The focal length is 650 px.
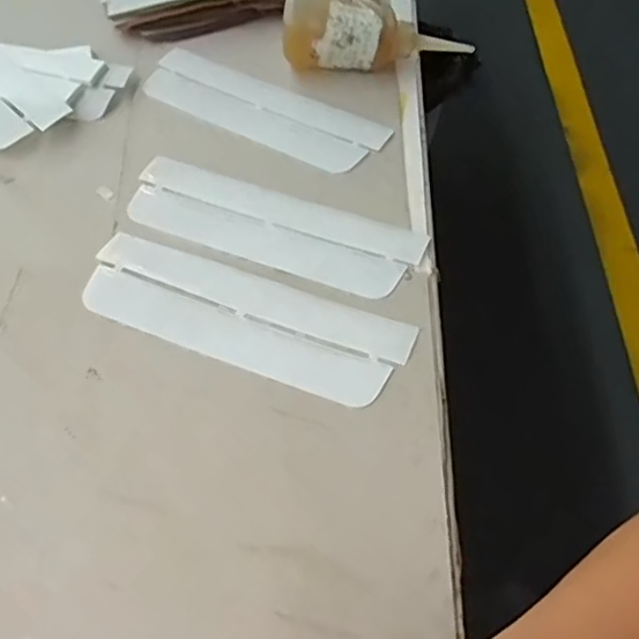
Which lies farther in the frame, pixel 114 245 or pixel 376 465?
pixel 114 245

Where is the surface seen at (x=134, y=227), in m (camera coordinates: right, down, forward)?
(-0.138, -0.069, 0.490)

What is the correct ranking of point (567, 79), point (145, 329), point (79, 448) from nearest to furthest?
point (79, 448) → point (145, 329) → point (567, 79)

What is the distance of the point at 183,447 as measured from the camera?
0.39 m

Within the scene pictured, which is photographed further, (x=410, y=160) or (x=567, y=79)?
(x=567, y=79)

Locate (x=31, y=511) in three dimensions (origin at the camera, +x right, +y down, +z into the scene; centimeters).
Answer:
(-16.2, 10.8, 37.2)

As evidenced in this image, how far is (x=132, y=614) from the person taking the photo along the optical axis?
0.35 meters

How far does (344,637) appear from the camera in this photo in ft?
1.09

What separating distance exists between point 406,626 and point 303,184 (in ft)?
1.10

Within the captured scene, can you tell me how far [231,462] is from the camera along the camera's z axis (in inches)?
15.23

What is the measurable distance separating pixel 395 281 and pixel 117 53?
1.184 feet

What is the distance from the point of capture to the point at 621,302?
1479 mm

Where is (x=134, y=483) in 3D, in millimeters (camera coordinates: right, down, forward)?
(-108, 95, 383)

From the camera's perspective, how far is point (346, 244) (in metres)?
0.48

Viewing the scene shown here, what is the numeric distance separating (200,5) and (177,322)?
1.197 ft

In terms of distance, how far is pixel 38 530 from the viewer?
1.202ft

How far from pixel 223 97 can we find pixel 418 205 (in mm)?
213

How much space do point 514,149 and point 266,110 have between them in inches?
48.03

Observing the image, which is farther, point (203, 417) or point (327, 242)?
point (327, 242)

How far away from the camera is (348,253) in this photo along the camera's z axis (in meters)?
0.47

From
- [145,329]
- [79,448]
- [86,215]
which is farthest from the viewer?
[86,215]

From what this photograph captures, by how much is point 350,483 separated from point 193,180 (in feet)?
0.92

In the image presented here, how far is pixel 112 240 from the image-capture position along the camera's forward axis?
47.6 centimetres
